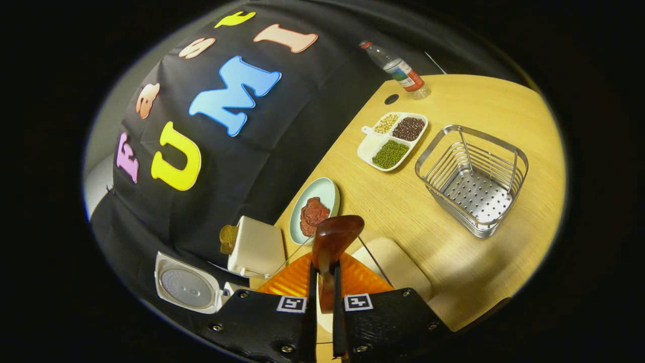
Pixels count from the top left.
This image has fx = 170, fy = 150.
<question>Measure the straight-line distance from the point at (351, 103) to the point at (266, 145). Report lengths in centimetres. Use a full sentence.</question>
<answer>Taking depth into account, the point at (351, 103) and the point at (266, 145) are 41.1 cm apart.</answer>
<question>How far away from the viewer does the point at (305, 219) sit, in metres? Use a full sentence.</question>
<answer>The point at (305, 219) is at a depth of 0.452 m.</answer>
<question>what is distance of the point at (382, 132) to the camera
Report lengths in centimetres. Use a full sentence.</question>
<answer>Looking through the camera, the point at (382, 132) is about 38.4 cm away.</answer>
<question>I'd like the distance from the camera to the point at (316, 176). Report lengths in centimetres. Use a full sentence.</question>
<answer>The range from the camera to the point at (316, 176) is 60.3 cm.</answer>
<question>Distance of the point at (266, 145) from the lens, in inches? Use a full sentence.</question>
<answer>In this image, the depth of the point at (266, 145) is roughly 24.5 in.</answer>
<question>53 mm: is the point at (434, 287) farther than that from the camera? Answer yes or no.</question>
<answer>yes</answer>
